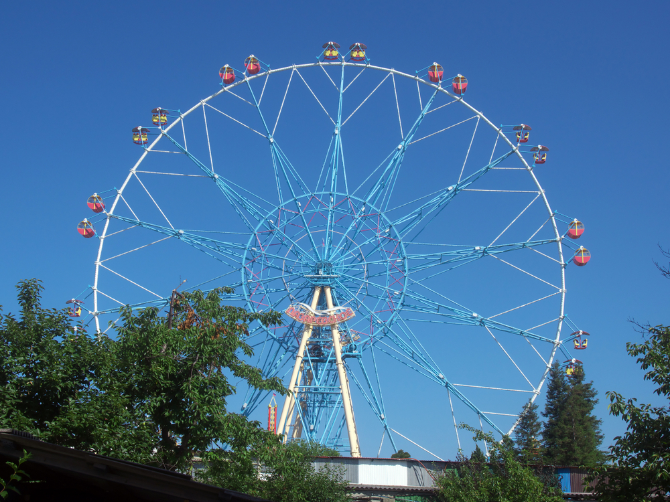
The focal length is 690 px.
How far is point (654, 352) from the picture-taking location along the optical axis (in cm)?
1240

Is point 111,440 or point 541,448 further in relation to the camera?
point 541,448

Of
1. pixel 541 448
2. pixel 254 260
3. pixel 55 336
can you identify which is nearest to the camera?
pixel 55 336

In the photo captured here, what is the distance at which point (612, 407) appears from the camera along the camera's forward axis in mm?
12250

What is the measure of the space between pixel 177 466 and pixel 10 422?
10.5 feet

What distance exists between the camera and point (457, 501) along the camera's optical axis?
19.2 metres

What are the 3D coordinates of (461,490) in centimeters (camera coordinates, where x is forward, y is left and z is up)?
(2009, -372, -702)

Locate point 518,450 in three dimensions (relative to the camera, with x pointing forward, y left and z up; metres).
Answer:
(40.16, -10.76, -11.67)

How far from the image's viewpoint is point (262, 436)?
14.3 meters

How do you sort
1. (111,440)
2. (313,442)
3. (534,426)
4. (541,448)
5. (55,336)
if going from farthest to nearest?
(534,426) > (541,448) > (313,442) > (55,336) > (111,440)

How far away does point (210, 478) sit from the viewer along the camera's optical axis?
16906mm

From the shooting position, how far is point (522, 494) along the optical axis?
56.5 ft

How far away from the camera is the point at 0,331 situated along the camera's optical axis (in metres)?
13.7

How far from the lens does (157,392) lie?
13570mm

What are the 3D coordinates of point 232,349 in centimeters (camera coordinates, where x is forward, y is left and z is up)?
(1430, 213, -206)

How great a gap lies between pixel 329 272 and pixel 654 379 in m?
17.5

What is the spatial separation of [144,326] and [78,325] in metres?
1.54

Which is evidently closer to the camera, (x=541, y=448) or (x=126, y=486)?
(x=126, y=486)

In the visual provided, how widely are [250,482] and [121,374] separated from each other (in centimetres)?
409

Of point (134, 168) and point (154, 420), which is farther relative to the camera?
point (134, 168)

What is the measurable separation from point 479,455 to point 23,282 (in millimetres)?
18042

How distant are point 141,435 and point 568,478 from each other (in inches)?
758

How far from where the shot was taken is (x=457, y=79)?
2992 centimetres
